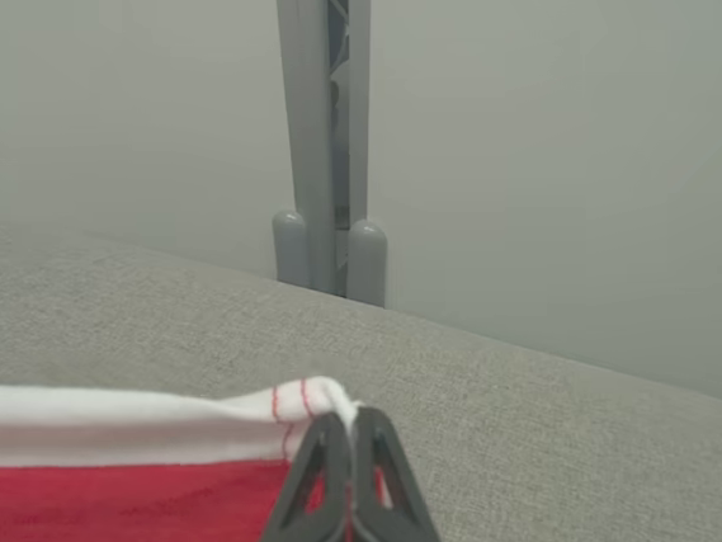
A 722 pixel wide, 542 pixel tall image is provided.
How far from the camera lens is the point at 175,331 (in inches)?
12.29

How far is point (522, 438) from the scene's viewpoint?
0.255 meters

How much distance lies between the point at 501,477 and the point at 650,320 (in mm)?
345

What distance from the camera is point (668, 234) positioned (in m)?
0.477

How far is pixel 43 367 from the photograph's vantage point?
0.946 feet

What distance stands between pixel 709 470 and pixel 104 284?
11.85 inches

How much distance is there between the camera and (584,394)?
0.282m

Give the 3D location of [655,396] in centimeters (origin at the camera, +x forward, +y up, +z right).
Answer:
(28.3, -5.7, 13.4)

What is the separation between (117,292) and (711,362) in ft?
1.545

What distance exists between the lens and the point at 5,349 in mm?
301

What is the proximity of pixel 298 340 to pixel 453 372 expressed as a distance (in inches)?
3.05

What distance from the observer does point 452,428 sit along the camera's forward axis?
258 millimetres

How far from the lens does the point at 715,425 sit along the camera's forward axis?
0.878 ft

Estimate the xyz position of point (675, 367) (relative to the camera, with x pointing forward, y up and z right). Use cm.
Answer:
(54.0, -8.3, 27.2)

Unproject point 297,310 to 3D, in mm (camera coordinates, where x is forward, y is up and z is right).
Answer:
(315, -20, -32)

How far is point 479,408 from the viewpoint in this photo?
0.887 feet
